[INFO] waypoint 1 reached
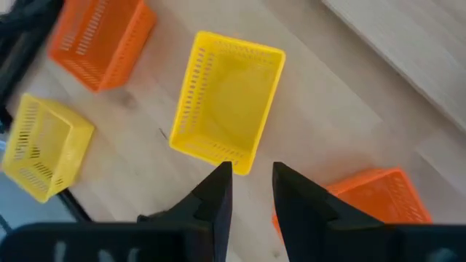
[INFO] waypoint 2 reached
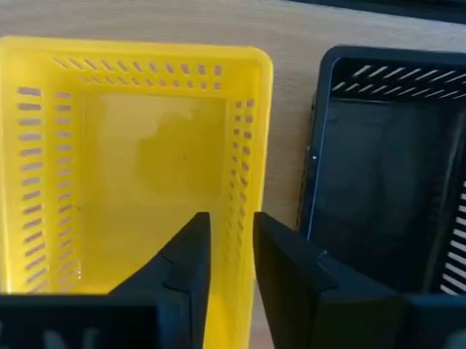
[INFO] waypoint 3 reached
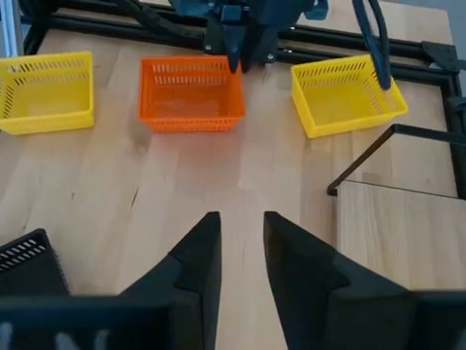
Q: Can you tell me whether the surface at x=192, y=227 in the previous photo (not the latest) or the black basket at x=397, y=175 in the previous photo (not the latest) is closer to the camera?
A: the surface at x=192, y=227 in the previous photo (not the latest)
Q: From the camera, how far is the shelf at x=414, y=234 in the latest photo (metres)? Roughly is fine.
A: 0.42 m
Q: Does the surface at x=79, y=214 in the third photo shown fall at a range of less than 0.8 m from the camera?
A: yep
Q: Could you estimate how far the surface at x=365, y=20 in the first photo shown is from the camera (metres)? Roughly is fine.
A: 0.25 m
